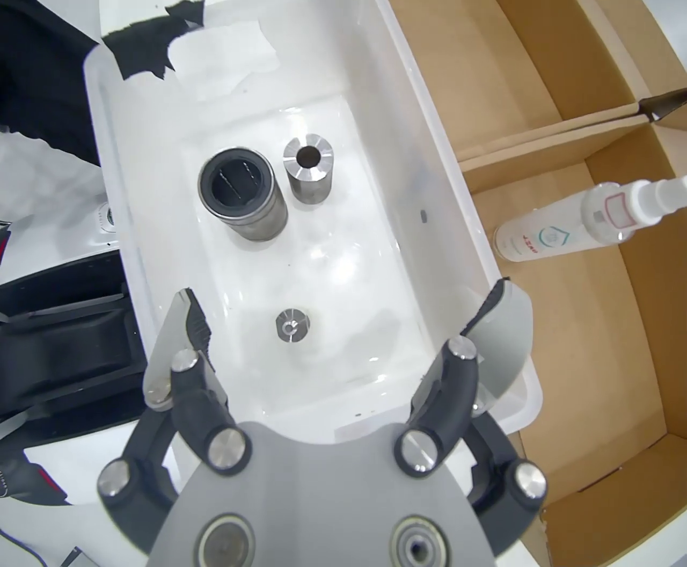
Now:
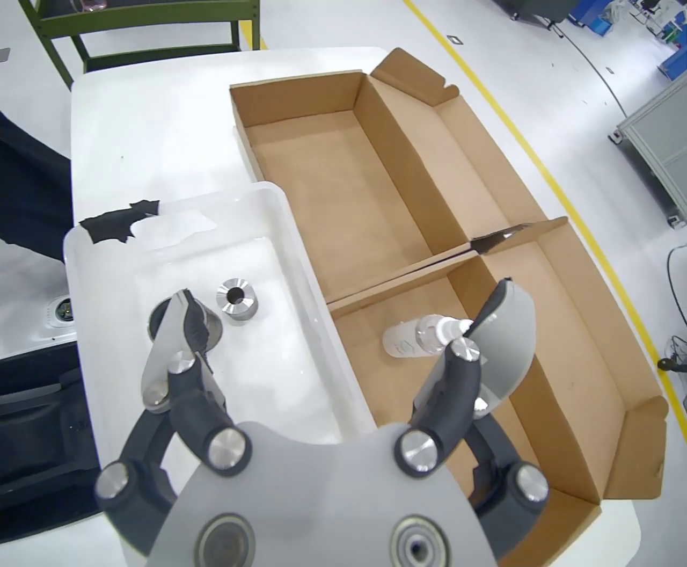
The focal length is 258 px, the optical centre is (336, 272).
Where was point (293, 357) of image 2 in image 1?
[376, 253]
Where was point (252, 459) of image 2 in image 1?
on the gripper
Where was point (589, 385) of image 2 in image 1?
out of view
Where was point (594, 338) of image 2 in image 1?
out of view
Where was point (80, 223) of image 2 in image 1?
[104, 40]
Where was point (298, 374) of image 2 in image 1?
[382, 274]
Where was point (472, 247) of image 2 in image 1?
[642, 110]
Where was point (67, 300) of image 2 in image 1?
hidden
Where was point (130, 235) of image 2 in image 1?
[168, 65]
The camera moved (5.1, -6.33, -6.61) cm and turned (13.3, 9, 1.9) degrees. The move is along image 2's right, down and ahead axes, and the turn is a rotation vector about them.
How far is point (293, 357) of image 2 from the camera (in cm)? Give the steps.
Match in image 1: (376, 253)
Lens distortion: small
Corrected for the turn = (376, 253) rotated by (-13.3, -9, -1.9) degrees = (336, 313)
Disparity in y = 313 - 357 = -44 px
Pixels from centre = 313 - 272 = 41 px
Depth = (focal length * move down - pixels from centre * move ahead) / disparity = (258 * (-6.33) - 41 * (-6.61)) / (-44) = (-1633.14 - (-271.01)) / (-44) = -1362.13 / (-44) = 31.0 cm
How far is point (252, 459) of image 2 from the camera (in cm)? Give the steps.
Match in image 1: it moves with the camera, so can't triangulate
Depth ~ 5.6 cm
